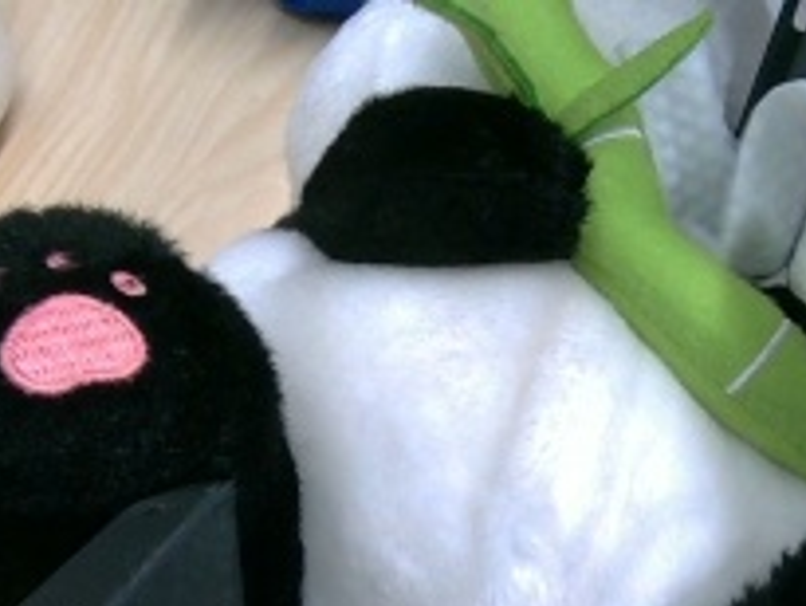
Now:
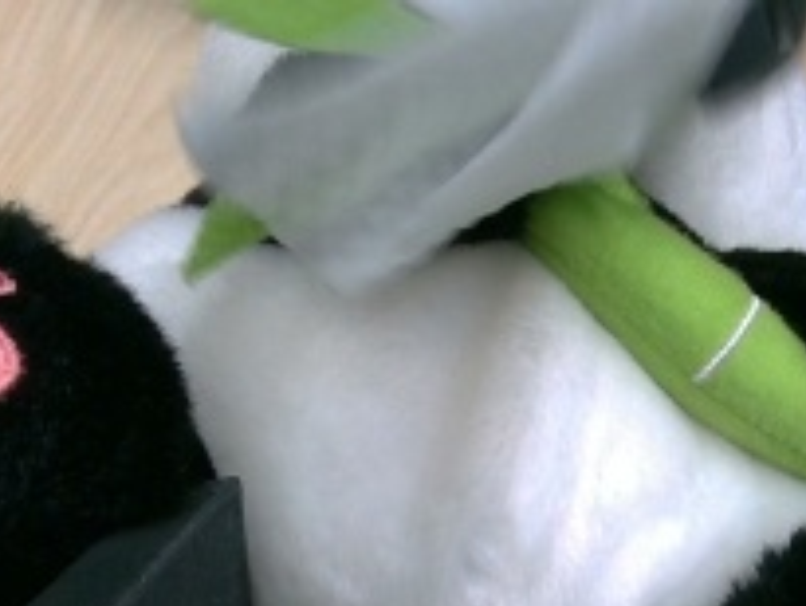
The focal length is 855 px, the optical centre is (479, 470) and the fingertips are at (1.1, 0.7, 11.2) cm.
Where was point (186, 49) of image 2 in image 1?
[256, 80]
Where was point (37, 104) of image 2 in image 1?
[113, 128]
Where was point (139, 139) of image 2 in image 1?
[208, 164]
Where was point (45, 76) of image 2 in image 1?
[120, 103]
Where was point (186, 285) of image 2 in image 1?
[281, 298]
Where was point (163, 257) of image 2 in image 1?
[263, 273]
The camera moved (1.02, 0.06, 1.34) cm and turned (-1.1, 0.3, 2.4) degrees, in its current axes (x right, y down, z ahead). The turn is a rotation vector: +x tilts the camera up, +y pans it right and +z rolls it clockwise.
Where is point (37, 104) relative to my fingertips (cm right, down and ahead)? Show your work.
Match in image 1: (113, 128)
Lens distortion: small
Without the rotation = (113, 128) rotated by (1.1, -0.3, -2.4) degrees = (90, 124)
Parallax in x = 90 − 37 = 53 px
Pixels from centre = 90 − 479 = -389 px
Depth = (focal length × move right − pixels from centre × move ahead) / parallax = (855 × 1.02 − (-389) × 1.34) / 53 = (872.1 − (-521.26)) / 53 = 1393.36 / 53 = 26.3 cm
Right of the camera ≈ -13.8 cm
Down from the camera ≈ -11.4 cm
From the fingertips = (right, down, depth) − fingertips = (-13.8, -11.4, 26.3) − (1.1, 0.7, 11.2) = (-14.9, -12.1, 15.1) cm
Between the fingers? no
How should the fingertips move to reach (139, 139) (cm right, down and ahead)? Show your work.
Match in image 1: (208, 164)
Lens distortion: small
Without the rotation = (208, 164) rotated by (1.1, -0.3, -2.4) degrees = (188, 157)
Parallax in x = 188 − 139 = 49 px
Pixels from centre = 188 − 479 = -291 px
Depth = (focal length × move right − pixels from centre × move ahead) / parallax = (855 × 1.02 − (-291) × 1.34) / 49 = (872.1 − (-389.94)) / 49 = 1262.04 / 49 = 25.8 cm
Right of the camera = (x − centre x) × depth / focal length = (139 − 479) × 25.8 / 855 = -10.3 cm
Down from the camera = (y − centre y) × depth / focal length = (139 − 470) × 25.8 / 855 = -10.0 cm
From the fingertips = (right, down, depth) − fingertips = (-10.3, -10.0, 25.8) − (1.1, 0.7, 11.2) = (-11.4, -10.7, 14.6) cm
Between the fingers? no
